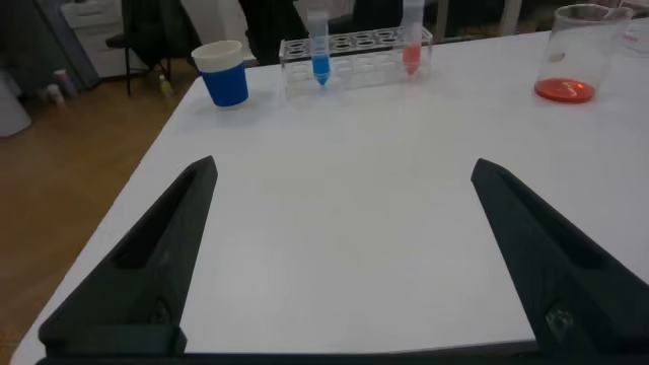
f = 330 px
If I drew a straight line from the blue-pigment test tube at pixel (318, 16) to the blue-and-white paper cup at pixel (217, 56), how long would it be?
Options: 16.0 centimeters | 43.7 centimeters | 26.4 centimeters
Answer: 16.0 centimeters
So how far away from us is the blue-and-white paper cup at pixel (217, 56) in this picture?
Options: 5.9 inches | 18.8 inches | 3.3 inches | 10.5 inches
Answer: 18.8 inches
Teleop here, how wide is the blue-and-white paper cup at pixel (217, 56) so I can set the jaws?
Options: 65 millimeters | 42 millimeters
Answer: 65 millimeters
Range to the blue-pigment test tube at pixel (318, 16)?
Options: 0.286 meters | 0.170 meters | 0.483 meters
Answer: 0.483 meters
